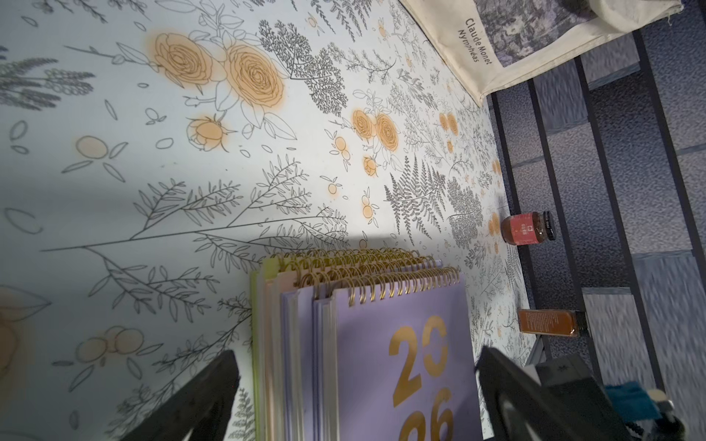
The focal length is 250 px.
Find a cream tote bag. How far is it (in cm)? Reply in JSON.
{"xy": [477, 46], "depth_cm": 42.8}
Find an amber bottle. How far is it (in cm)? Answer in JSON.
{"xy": [550, 323], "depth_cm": 47.7}
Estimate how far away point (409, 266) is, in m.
0.192
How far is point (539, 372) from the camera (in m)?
0.146
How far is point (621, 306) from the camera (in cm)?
53.5
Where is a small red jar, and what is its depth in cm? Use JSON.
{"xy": [529, 229], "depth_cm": 49.7}
